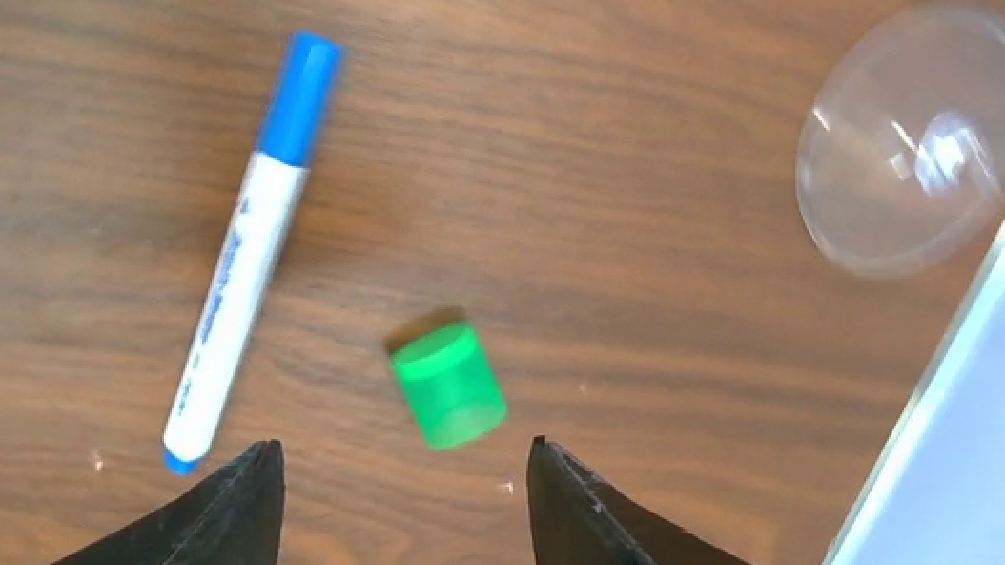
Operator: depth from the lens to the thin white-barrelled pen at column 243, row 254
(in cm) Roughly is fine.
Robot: 19 cm
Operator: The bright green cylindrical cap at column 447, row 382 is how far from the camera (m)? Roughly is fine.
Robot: 0.21 m
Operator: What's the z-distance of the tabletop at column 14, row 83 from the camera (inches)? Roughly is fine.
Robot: 7 in
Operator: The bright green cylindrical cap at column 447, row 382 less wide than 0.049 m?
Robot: yes
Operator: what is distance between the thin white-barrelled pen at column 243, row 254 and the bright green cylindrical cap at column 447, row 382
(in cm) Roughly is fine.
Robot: 7 cm
